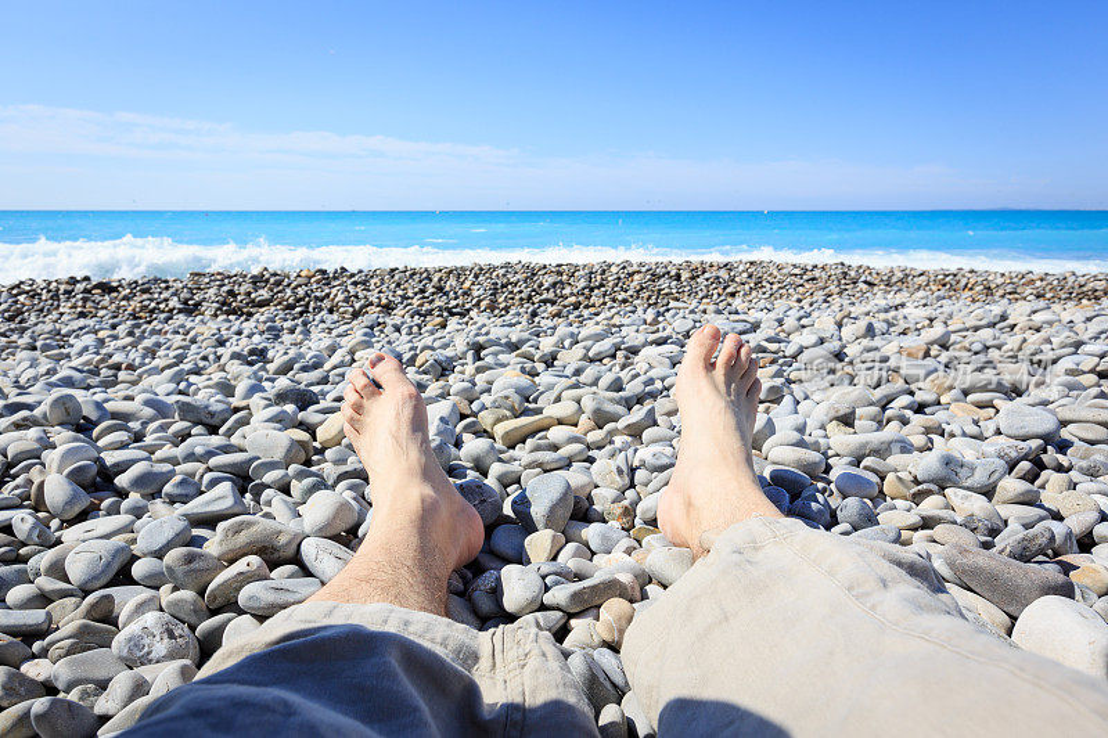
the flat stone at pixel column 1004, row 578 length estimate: 0.120 m
